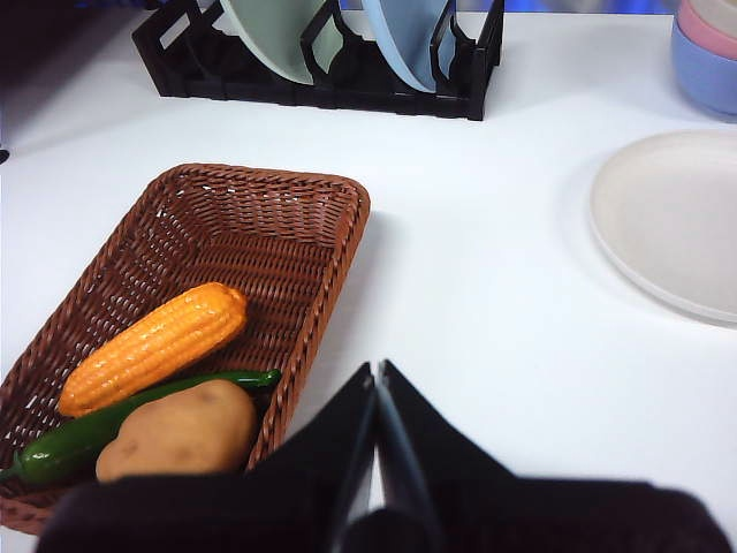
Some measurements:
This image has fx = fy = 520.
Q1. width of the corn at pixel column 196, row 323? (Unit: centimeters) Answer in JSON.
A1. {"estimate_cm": 4.3}

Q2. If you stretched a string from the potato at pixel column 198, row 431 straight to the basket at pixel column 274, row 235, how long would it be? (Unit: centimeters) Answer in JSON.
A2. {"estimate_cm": 20.9}

